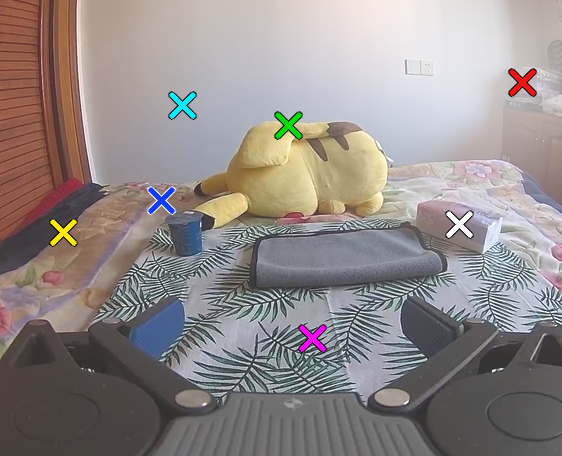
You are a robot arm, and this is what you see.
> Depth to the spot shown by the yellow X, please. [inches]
25.2in
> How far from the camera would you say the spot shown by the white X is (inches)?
21.2in
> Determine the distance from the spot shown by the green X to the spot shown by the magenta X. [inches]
21.3in
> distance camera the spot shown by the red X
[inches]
55.1in
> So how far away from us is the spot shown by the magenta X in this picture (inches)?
14.4in
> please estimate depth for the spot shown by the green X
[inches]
30.1in
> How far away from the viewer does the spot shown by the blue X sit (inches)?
35.4in
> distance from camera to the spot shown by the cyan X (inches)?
66.0in
